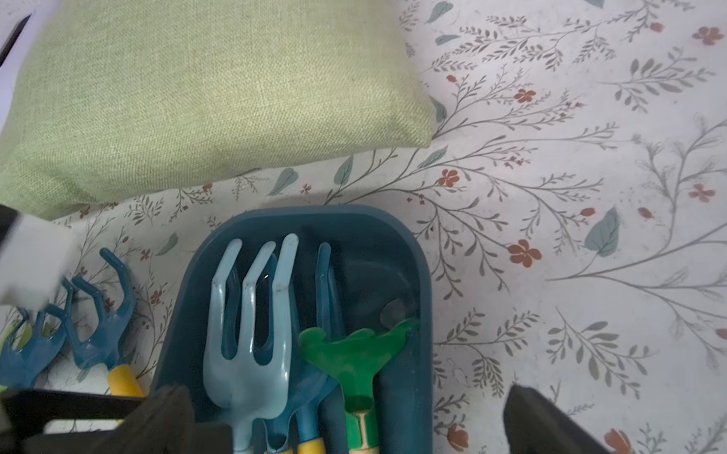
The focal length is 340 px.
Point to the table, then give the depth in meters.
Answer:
(603, 126), 0.257 meters

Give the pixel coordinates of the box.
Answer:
(407, 254)

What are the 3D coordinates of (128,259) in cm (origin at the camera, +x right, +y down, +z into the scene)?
(-24.3, 3.1, 34.1)

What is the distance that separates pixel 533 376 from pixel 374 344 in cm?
9.6

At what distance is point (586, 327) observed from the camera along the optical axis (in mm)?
214

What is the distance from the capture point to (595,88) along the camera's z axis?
0.883 ft

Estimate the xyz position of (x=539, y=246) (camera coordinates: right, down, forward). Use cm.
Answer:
(11.8, 1.1, 23.8)

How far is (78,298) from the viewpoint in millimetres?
341

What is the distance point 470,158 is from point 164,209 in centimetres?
31.0

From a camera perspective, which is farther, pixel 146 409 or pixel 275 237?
pixel 275 237

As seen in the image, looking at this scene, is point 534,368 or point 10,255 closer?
point 10,255

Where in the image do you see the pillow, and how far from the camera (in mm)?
(207, 63), 230 mm

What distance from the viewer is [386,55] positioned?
22.8 cm

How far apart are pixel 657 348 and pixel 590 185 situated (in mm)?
100

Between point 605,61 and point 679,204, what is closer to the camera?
point 679,204

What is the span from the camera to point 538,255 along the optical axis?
0.24m

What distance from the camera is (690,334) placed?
0.20 m

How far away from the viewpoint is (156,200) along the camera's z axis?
361mm

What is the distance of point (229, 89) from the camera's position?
8.96 inches

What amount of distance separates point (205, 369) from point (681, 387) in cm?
27.1
